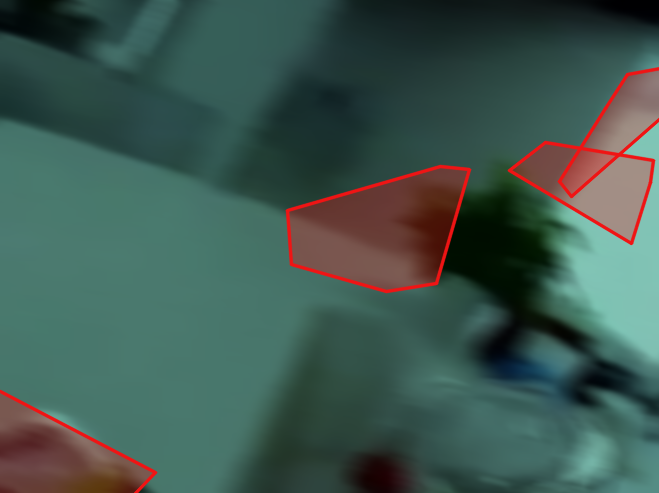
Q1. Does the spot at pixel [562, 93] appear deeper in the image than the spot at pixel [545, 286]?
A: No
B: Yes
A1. B: Yes

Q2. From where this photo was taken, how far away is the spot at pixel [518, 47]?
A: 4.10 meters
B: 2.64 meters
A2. B: 2.64 meters

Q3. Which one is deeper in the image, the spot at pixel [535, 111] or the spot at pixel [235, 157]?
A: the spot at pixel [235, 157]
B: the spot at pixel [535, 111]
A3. A: the spot at pixel [235, 157]

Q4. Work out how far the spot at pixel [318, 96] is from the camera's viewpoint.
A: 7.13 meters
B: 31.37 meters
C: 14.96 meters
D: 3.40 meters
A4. D: 3.40 meters

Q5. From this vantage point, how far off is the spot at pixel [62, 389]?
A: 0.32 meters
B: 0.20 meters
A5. A: 0.32 meters

